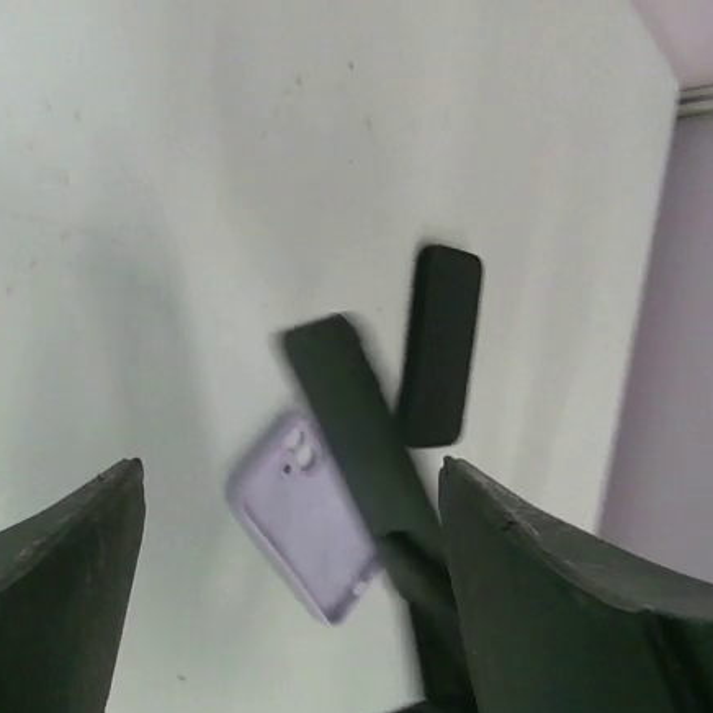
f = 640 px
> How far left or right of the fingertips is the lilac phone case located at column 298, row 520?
0.4 cm right.
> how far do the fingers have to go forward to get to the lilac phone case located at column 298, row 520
About 11.5 cm.
